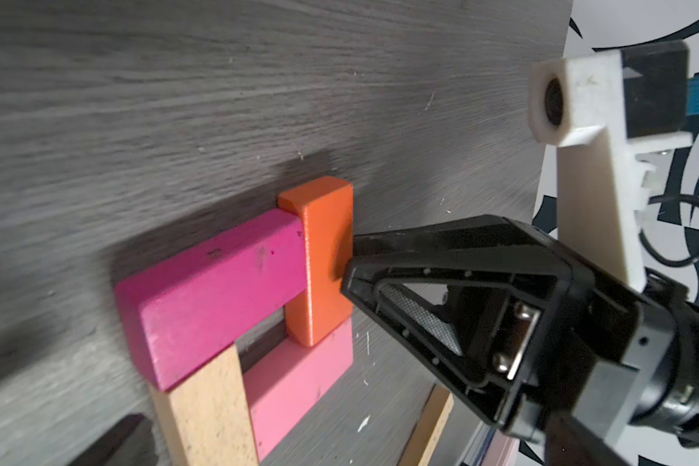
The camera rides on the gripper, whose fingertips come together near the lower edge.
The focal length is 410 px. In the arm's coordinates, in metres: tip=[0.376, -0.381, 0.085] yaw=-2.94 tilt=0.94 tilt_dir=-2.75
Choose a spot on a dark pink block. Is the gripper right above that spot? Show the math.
Dark pink block: at (211, 293)
Spot straight below the gripper: (207, 352)
Offset right in the picture ≈ 0.003 m
Offset up in the picture ≈ 0.018 m
Picture right, in the arm's axes = (cos(yaw), sin(yaw)) = (cos(-2.94), sin(-2.94)) = (-0.980, -0.200)
Picture up, in the arm's axes = (-sin(yaw), cos(yaw)) = (0.200, -0.980)
Move = offset right · picture right + offset up · picture up = 0.003 · (-0.980, -0.200) + 0.018 · (0.200, -0.980) = (0.001, -0.018) m
New position = tip + move = (0.376, -0.381) + (0.001, -0.018) = (0.377, -0.399) m
Distance to move = √(0.001² + (-0.018)²) = 0.018 m
Lined up (within 0.02 m)? 0.018 < 0.02, so yes
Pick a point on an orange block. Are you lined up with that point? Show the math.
Orange block: at (322, 263)
Spot straight below the gripper: (207, 352)
Offset right in the picture ≈ 0.053 m
Offset up in the picture ≈ 0.009 m
Picture right, in the arm's axes = (cos(yaw), sin(yaw)) = (cos(-2.94), sin(-2.94)) = (-0.980, -0.200)
Picture up, in the arm's axes = (-sin(yaw), cos(yaw)) = (0.200, -0.980)
Move = offset right · picture right + offset up · picture up = 0.053 · (-0.980, -0.200) + 0.009 · (0.200, -0.980) = (-0.050, -0.019) m
New position = tip + move = (0.376, -0.381) + (-0.050, -0.019) = (0.326, -0.400) m
Distance to move = √((-0.050)² + (-0.019)²) = 0.053 m
Lined up (within 0.02 m)? 0.053 ≥ 0.02, so no
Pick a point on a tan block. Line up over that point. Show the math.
Tan block: at (211, 451)
Spot straight below the gripper: (207, 352)
Offset right in the picture ≈ -0.001 m
Offset up in the picture ≈ -0.038 m
Picture right, in the arm's axes = (cos(yaw), sin(yaw)) = (cos(-2.94), sin(-2.94)) = (-0.980, -0.200)
Picture up, in the arm's axes = (-sin(yaw), cos(yaw)) = (0.200, -0.980)
Move = offset right · picture right + offset up · picture up = -0.001 · (-0.980, -0.200) + (-0.038) · (0.200, -0.980) = (-0.007, 0.037) m
New position = tip + move = (0.376, -0.381) + (-0.007, 0.037) = (0.369, -0.344) m
Distance to move = √((-0.007)² + 0.037²) = 0.038 m
Lined up to begin with (within 0.02 m)? 0.038 ≥ 0.02, so no
